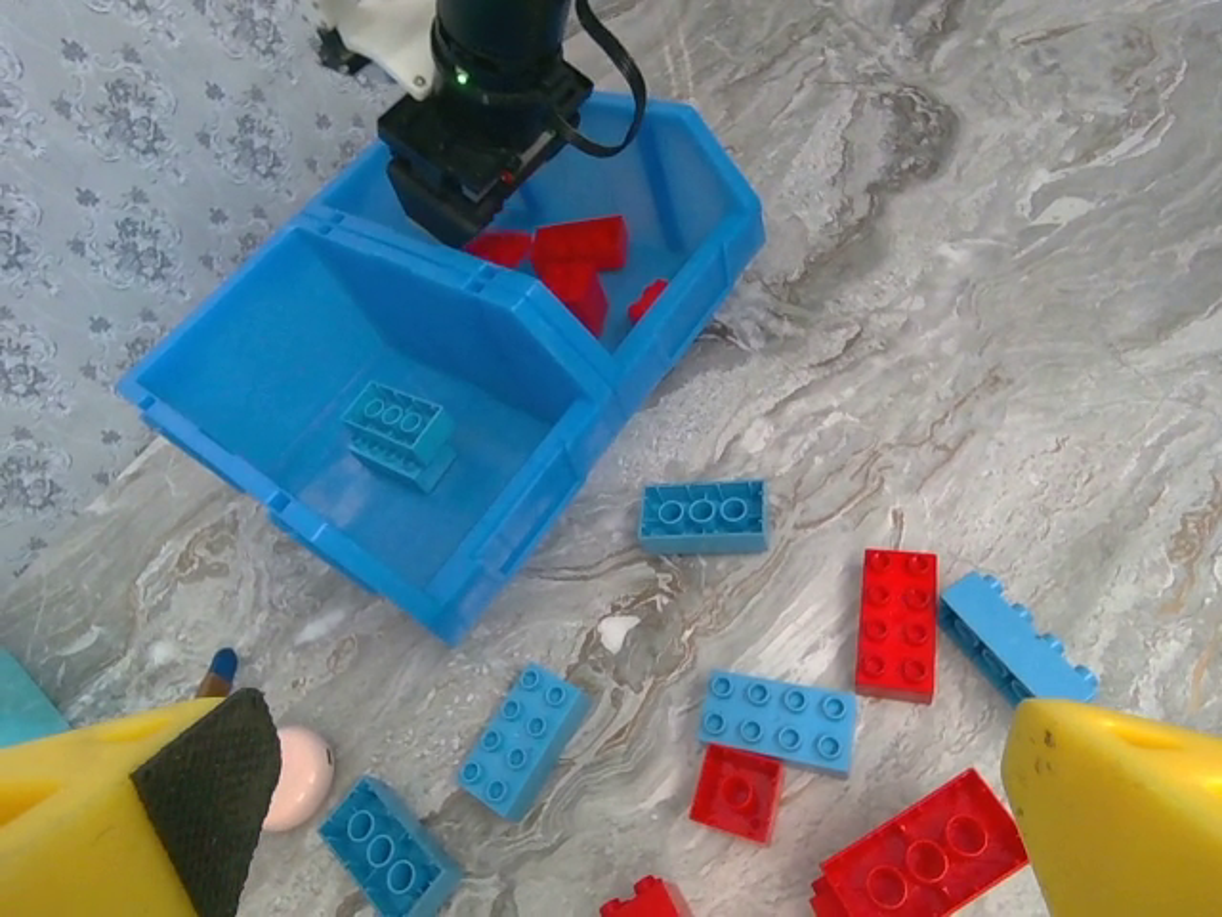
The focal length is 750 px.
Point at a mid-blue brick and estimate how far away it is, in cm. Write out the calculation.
Position in the image: (718, 516)
Endpoints: (642, 516), (766, 516)
Span in pixels = 766 - 642 = 124 px
True span ≈ 6.4 cm
Depth = focal length * true span / span in pixels = 750 * 6.4 / 124 = 38.7 cm
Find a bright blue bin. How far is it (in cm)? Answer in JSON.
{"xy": [350, 300], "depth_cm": 50.3}
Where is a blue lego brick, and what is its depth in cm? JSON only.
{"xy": [1024, 663], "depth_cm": 29.2}
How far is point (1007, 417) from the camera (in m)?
0.385
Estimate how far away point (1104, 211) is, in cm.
43.8
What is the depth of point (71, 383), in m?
0.528
